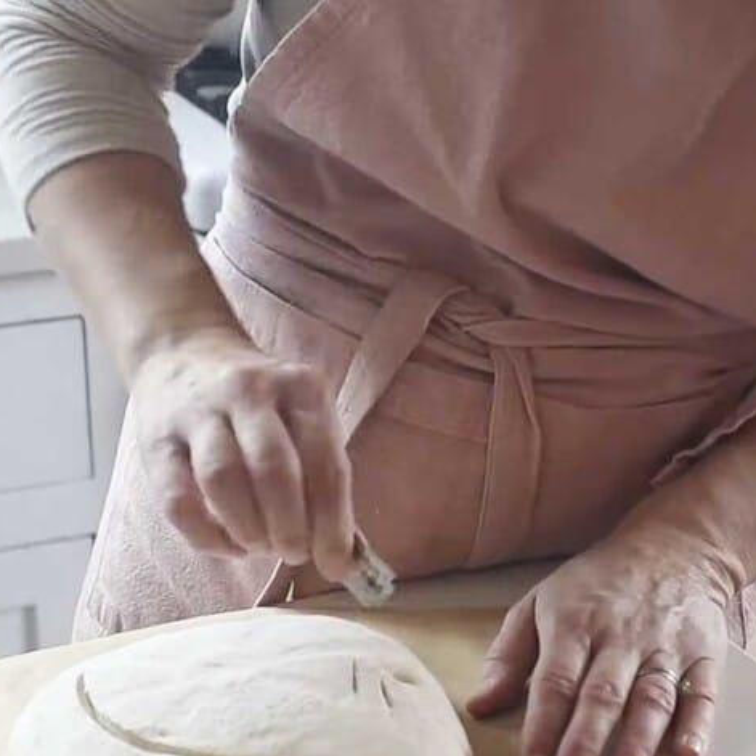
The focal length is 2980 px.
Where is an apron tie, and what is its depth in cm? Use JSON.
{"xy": [503, 413], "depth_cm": 166.7}
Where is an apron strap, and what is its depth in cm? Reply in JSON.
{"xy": [378, 373], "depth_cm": 166.7}
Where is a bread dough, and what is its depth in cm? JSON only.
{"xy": [239, 753], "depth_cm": 151.2}
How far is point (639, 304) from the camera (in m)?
1.670
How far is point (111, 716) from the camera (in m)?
1.544
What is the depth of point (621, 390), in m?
1.686
